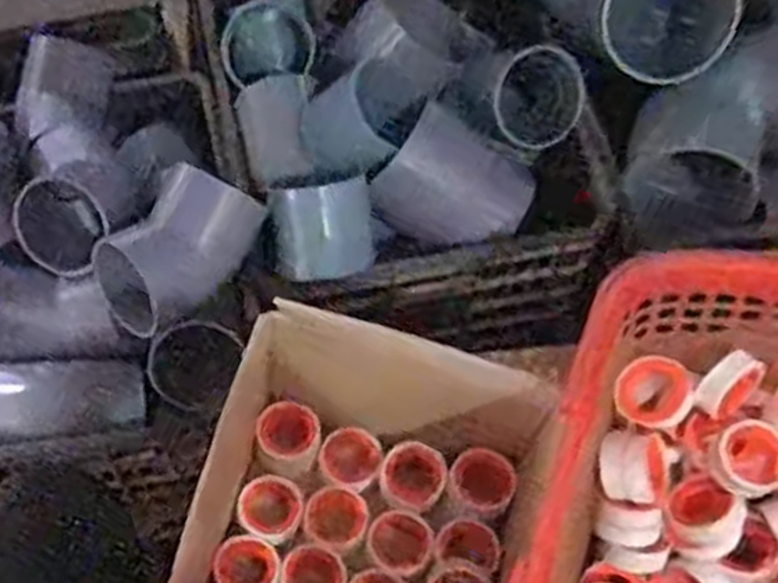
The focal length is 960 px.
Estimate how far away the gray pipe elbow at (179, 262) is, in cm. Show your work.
Edges: (240, 190), (113, 320)
Actual size ≈ 17.1 cm
Size in pixels = √((240 − 113)² + (320 − 190)²) = 182 px
Distance = focal length × actual size ÷ size in pixels = 960 × 17.1 ÷ 182 = 90.2 cm
